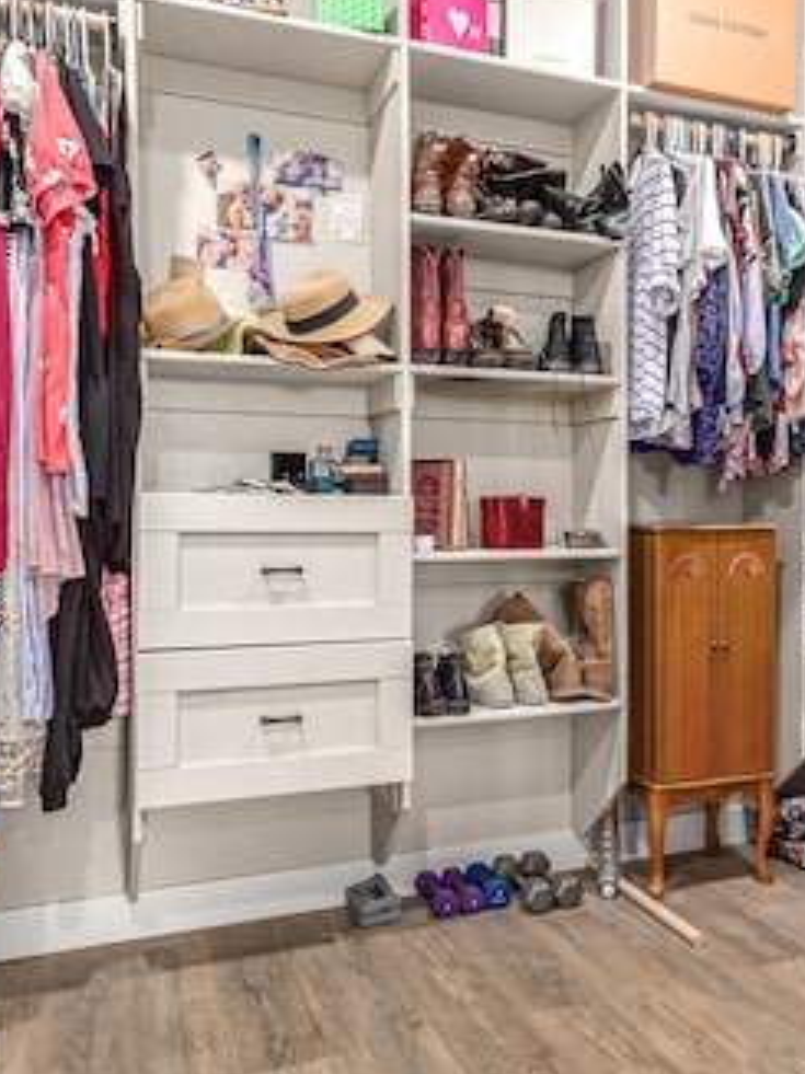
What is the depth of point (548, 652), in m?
2.77
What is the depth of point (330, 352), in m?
2.41
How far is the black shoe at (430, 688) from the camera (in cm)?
262.9
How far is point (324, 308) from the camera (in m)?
2.41
